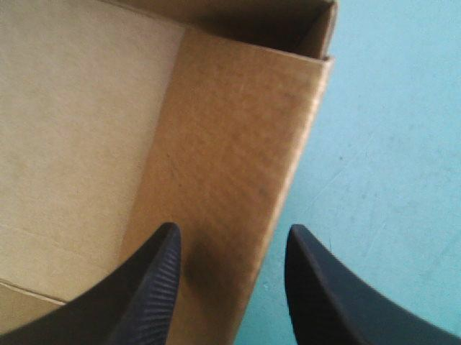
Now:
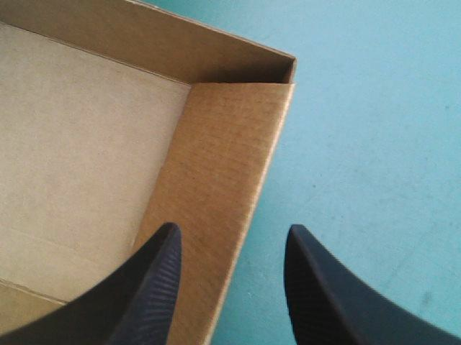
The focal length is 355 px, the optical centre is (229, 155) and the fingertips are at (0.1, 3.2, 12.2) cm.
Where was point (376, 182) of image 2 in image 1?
[416, 152]
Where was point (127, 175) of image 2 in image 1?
[105, 152]
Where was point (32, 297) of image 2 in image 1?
[15, 291]
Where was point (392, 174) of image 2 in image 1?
[436, 142]
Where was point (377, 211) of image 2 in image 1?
[416, 188]
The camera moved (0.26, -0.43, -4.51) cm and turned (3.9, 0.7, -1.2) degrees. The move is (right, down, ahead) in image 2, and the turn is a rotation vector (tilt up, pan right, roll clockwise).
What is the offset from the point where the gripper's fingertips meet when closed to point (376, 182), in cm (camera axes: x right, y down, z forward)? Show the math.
Same point in image 1: (416, 152)
Lens distortion: small
Without the rotation = (416, 152) rotated by (-3.9, -0.7, 1.2) degrees = (411, 180)
Disparity in x = 411 − 376 = 35 px
Pixels from centre = 411 − 229 = 182 px
Depth = (focal length × move right − pixels from centre × move ahead) / disparity = (355 × 0.26 − 182 × (-4.51)) / 35 = (92.3 − (-820.82)) / 35 = 913.12 / 35 = 26.1 cm
Right of the camera = (x − centre x) × depth / focal length = (376 − 229) × 26.1 / 355 = 10.8 cm
Down from the camera = (y − centre y) × depth / focal length = (182 − 155) × 26.1 / 355 = 2.0 cm
Offset = (right, down, depth) − fingertips = (10.8, 2.0, 26.1) − (0.1, 3.2, 12.2) = (10.7, -1.2, 13.9) cm
If I closed now, would that point be between the fingertips? no
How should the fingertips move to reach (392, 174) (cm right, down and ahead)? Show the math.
Same point in image 1: (436, 142)
Lens distortion: small
Without the rotation = (436, 142) rotated by (-3.9, -0.7, 1.2) degrees = (430, 170)
Disparity in x = 430 − 392 = 38 px
Pixels from centre = 430 − 229 = 201 px
Depth = (focal length × move right − pixels from centre × move ahead) / disparity = (355 × 0.26 − 201 × (-4.51)) / 38 = (92.3 − (-906.51)) / 38 = 998.81 / 38 = 26.3 cm
Right of the camera = (x − centre x) × depth / focal length = (392 − 229) × 26.3 / 355 = 12.1 cm
Down from the camera = (y − centre y) × depth / focal length = (174 − 155) × 26.3 / 355 = 1.4 cm
Offset = (right, down, depth) − fingertips = (12.1, 1.4, 26.3) − (0.1, 3.2, 12.2) = (12.0, -1.8, 14.1) cm
If I closed now, would that point be between the fingertips? no
